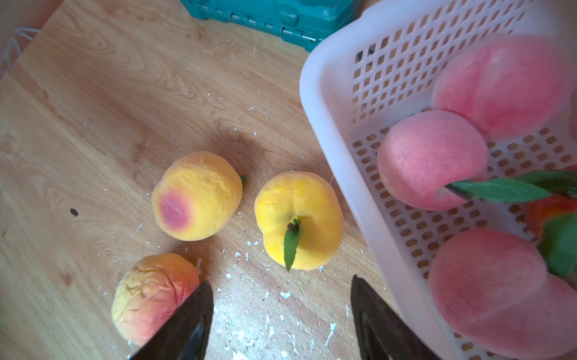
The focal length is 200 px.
Prompt: Which way should the camera turn, right or left, for the pink peach at x=433, y=151 to leave the frame before whatever is at the centre of the current view does?
Response: left

Prompt: In standard image coordinates, is the x value of the pink peach at x=433, y=151 less than half the image width?
Response: no

